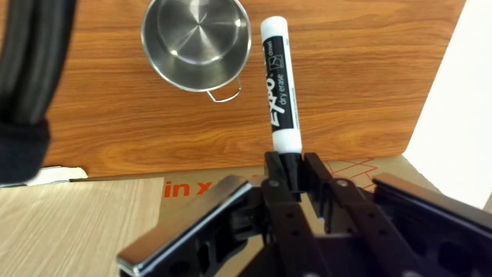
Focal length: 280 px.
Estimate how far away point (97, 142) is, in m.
0.388
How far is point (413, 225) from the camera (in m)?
0.108
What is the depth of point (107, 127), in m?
0.379
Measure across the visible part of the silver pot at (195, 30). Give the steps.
Real size ≈ 9.7 cm
Opposite edges: (145, 51), (249, 51)
Size in pixels = 249 − 145 = 104 px
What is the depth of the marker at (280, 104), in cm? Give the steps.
Real size ≈ 1.7 cm
Opposite edges: (269, 106), (296, 102)
Size in pixels = √((296 − 269)² + (106 − 102)²) = 27 px
Depth = focal length × real size / size in pixels = 280 × 1.7 / 27 = 17.6 cm
